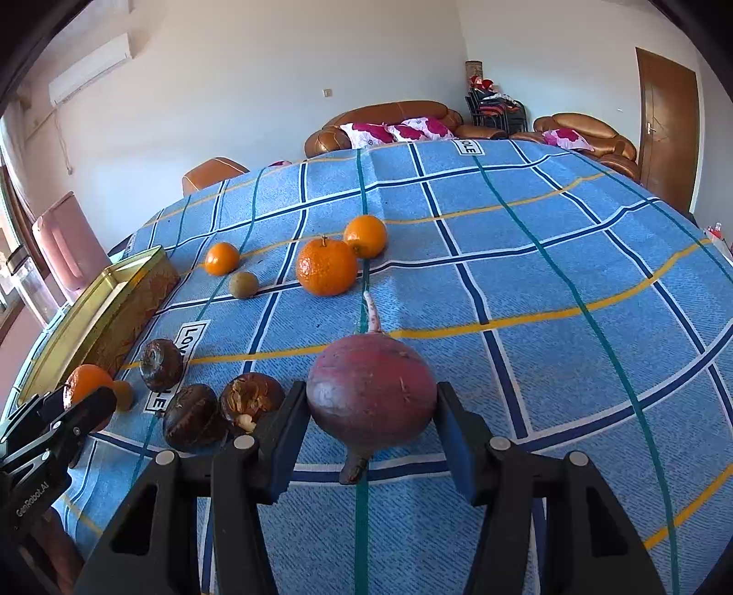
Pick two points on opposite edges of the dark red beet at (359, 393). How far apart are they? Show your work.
True size: about 4.6 cm
Edges: (323, 350), (400, 443)
Size in pixels = sqrt((400 - 323)^2 + (443 - 350)^2) = 121 px
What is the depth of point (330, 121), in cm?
228.3
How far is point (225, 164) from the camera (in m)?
1.154
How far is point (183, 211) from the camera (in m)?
0.384
